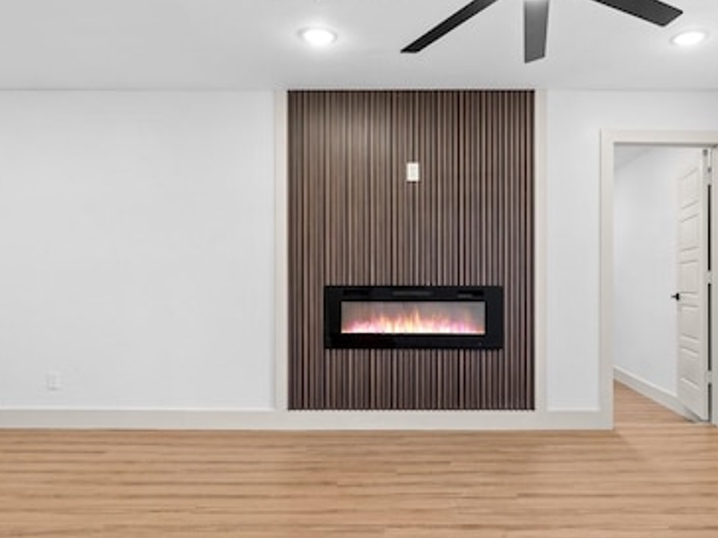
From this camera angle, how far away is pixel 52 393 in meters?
4.28

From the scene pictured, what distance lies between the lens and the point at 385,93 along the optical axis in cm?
399

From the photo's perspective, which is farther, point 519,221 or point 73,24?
point 519,221

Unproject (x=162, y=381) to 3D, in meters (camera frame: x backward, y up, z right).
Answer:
(-4.17, -0.81, -1.37)

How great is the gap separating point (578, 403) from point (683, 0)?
257cm

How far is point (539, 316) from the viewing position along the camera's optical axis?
377 cm

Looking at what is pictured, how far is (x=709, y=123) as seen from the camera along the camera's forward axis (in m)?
3.71

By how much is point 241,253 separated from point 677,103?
3336mm

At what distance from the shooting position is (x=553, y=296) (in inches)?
149

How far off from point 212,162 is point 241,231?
21.4 inches

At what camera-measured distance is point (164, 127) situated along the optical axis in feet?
13.9

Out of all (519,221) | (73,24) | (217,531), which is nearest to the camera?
(217,531)

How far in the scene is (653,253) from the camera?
16.0 feet

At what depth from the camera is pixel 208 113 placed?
4195 mm

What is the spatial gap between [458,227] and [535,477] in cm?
179

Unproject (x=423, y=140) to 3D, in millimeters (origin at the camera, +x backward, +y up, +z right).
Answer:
(-3934, 914, 481)

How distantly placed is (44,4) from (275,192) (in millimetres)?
1626

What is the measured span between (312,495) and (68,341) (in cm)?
248

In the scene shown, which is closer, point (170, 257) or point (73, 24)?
point (73, 24)

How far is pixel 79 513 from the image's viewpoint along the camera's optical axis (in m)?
2.67

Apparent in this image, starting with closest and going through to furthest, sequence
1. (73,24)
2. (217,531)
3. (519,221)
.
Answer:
(217,531) < (73,24) < (519,221)

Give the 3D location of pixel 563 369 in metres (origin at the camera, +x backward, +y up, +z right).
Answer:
(-3.77, -0.72, 1.47)

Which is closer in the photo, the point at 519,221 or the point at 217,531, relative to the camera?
the point at 217,531
